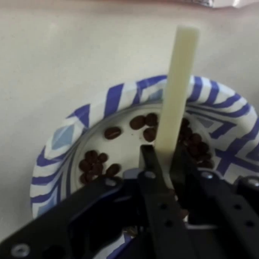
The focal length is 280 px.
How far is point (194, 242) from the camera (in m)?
0.088
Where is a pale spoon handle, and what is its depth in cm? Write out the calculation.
Pixel: (176, 87)
Opposite edges: (162, 104), (184, 108)
Span in the image = sqrt((184 - 162)^2 + (108 - 104)^2) = 22 px
True span: about 1.1 cm
Distance = focal length * true span / span in the image = 280 * 1.1 / 22 = 14.0 cm
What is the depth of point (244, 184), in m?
0.119
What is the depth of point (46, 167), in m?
0.146
